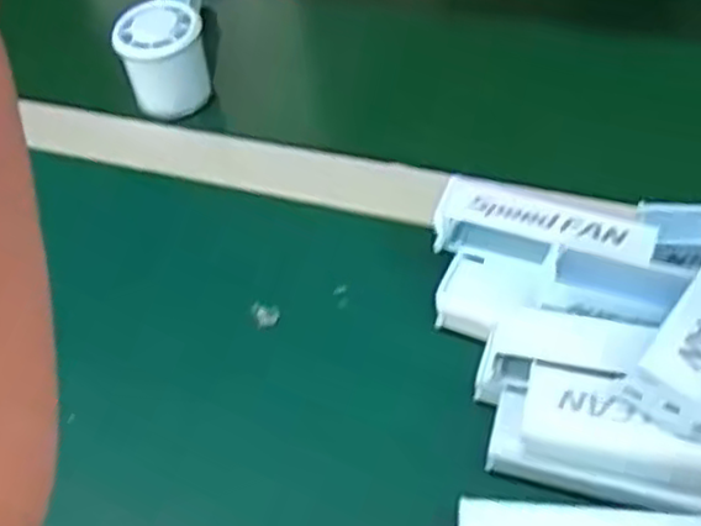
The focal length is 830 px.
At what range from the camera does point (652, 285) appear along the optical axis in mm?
378

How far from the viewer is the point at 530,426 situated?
13.45 inches

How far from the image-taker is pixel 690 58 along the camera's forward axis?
77.0 cm

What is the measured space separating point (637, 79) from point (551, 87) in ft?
0.247

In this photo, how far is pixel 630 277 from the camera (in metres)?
0.379

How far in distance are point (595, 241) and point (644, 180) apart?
0.420 m

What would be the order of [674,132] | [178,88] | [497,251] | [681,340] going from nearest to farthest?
[681,340]
[497,251]
[178,88]
[674,132]

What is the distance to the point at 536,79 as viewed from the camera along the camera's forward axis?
78.9 centimetres

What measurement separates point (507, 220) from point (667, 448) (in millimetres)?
127

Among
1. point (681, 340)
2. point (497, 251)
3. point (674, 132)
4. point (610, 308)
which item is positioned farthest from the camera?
point (674, 132)

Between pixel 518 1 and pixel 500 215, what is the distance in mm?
964

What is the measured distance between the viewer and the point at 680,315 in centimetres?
33.4

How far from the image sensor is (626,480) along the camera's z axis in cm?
35.2

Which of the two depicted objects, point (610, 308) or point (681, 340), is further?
point (610, 308)

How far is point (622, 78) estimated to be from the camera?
2.534 feet

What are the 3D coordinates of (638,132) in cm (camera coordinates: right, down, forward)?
(26.3, -12.0, 77.4)

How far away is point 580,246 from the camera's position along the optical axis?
0.392 meters

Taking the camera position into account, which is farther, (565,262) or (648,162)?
(648,162)

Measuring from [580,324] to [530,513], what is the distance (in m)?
0.084

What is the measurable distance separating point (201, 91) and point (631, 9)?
0.859m

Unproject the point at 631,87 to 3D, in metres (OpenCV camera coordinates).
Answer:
(0.255, -0.161, 0.771)

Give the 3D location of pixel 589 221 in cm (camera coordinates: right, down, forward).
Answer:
(11.4, -2.0, 40.4)

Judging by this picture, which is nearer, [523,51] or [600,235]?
[600,235]
